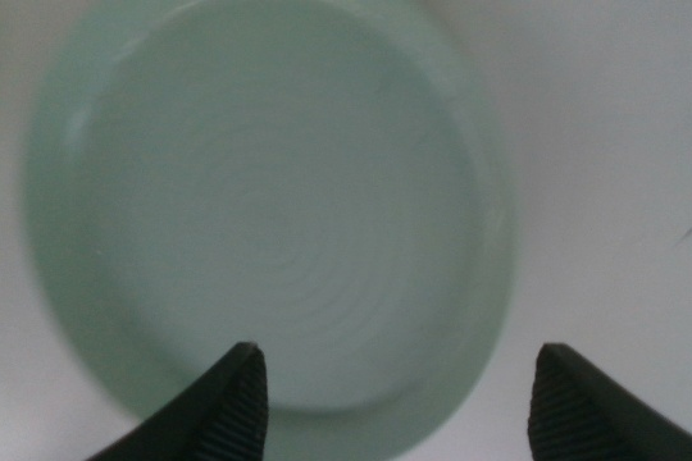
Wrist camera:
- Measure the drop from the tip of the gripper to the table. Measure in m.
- The fingertips are 0.097 meters off the table.
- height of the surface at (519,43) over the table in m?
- Relative to the table, the height of the surface at (519,43) is 0.000 meters.
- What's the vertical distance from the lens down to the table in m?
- The lens's height over the table is 0.202 meters.
